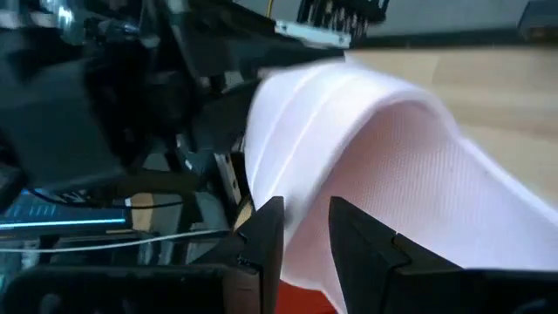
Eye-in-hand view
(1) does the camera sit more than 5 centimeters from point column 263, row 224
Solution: Yes.
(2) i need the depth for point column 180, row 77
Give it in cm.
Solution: 14.3
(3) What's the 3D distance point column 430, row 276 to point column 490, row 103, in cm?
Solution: 38.7
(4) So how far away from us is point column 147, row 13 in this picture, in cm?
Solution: 13.3
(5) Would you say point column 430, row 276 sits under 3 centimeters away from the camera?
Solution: No.
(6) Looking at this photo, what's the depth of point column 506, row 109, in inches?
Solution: 13.0
